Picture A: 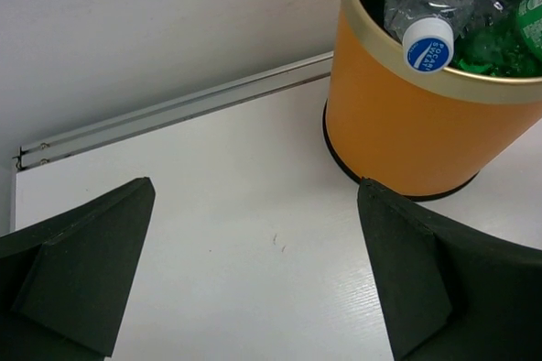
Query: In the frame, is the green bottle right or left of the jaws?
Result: Right
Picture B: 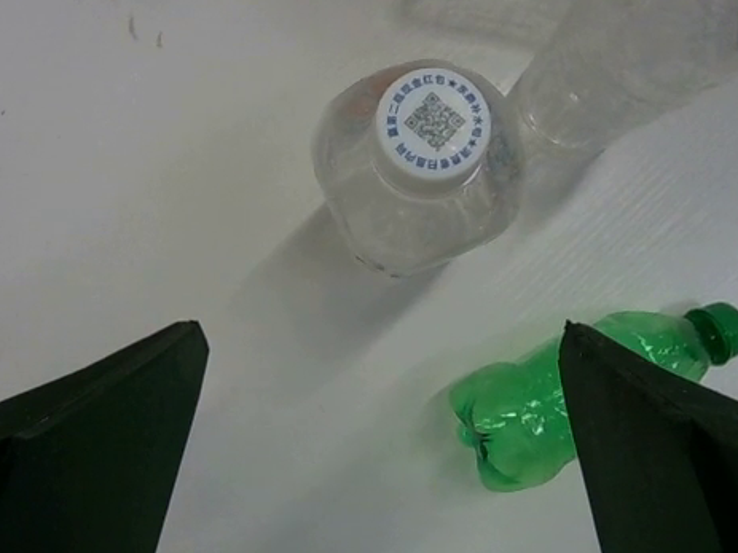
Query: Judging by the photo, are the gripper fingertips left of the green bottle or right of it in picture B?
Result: Left
